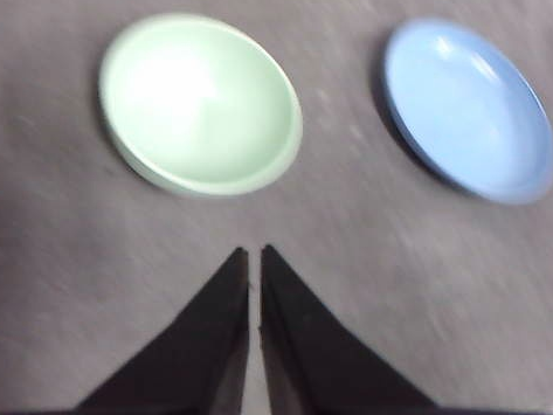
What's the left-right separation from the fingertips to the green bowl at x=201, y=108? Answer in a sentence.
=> I'd say 0.042 meters to the left.
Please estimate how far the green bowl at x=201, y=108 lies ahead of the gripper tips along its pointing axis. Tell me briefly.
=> 0.280 meters ahead.
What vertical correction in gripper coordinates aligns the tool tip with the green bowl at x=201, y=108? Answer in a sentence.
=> It's 0.051 meters down.
